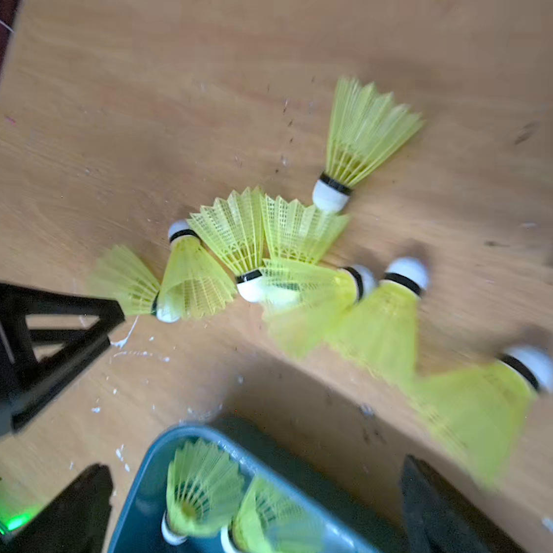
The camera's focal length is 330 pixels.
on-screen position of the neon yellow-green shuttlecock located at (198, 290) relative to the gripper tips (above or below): above
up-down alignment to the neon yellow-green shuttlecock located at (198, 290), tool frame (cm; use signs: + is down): 3.3
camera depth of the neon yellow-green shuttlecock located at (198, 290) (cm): 27.7
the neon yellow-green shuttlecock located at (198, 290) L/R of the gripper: left
